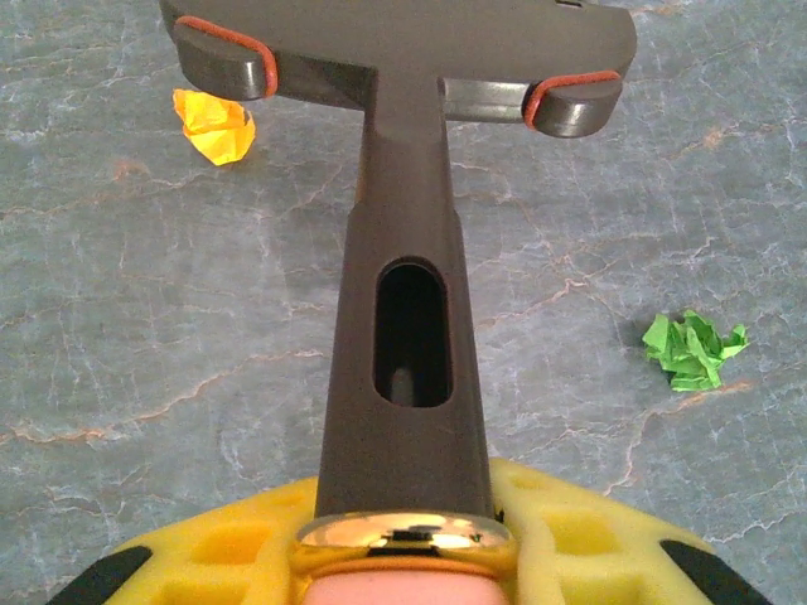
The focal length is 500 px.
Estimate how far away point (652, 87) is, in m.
0.340
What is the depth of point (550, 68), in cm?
13.3
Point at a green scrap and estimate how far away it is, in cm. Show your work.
Position in the image: (687, 347)
Edge pixels: (647, 350), (739, 350)
Apparent size = 739 - 647 = 92 px
True size: about 5.3 cm
Depth = focal length * true size / apparent size = 500 * 5.3 / 92 = 28.8 cm
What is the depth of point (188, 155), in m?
0.291
